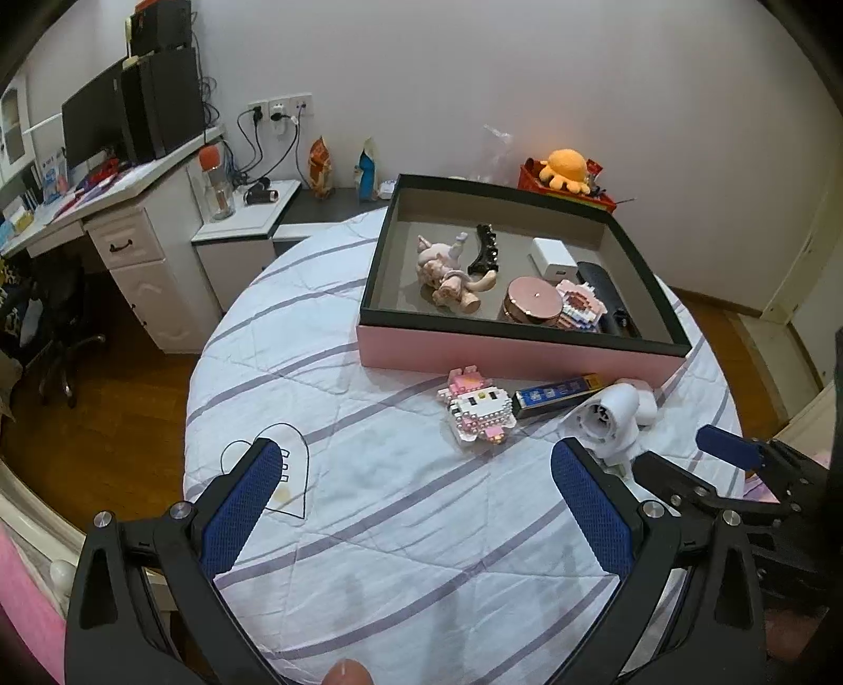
If a slot were cut just big enough for the orange plush to pass through lying flat, could the pink toy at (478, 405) also pass through it?
Answer: yes
If a portrait-mode effect kept the foreground crisp and blurred the background, which of the pink toy or the orange plush would end up sharper?
Answer: the pink toy
If this photo were placed immediately to the left of another photo, would the orange plush be closer to the join than to this photo's outer edge?
Answer: yes
Would turning the camera left reduce the error in centring the orange plush?
Answer: no
If you rescaled a life-size picture of the pink toy to the real size of the orange plush, would it get bigger?
Answer: yes
Reading the picture as a north-up map, is the orange plush further north than the pink toy?
Answer: yes
